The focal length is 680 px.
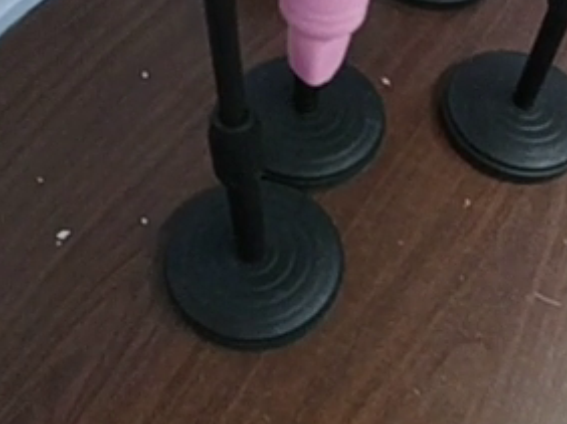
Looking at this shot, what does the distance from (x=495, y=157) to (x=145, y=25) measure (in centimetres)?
28.9

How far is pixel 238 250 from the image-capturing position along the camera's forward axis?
1.275 feet

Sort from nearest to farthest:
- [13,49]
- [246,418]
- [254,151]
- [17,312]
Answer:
[254,151], [246,418], [17,312], [13,49]

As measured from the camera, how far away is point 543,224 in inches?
16.69

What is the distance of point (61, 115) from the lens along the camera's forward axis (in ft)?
1.56

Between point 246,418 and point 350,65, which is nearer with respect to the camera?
point 246,418

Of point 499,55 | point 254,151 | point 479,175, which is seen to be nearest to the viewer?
point 254,151

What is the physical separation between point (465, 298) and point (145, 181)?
0.722 ft

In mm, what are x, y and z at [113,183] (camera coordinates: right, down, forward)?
(-115, -18, 448)

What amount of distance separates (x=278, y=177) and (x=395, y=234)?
0.270 feet

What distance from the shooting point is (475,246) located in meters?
0.42

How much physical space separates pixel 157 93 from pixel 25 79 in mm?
111

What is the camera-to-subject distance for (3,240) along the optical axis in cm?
42.8

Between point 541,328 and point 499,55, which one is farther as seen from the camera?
point 499,55

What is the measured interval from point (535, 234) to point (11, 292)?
341mm

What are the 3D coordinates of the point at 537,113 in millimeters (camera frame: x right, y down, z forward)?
(177, -68, 445)

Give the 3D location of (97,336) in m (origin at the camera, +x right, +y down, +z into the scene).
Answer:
(-0.113, 0.075, 0.395)

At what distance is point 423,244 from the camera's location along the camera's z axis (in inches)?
16.55

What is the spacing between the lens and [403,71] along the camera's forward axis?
490 mm

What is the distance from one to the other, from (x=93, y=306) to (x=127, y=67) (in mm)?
190

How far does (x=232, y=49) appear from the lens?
0.25 metres

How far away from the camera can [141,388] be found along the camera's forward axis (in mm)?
379

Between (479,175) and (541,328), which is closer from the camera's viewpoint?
(541,328)
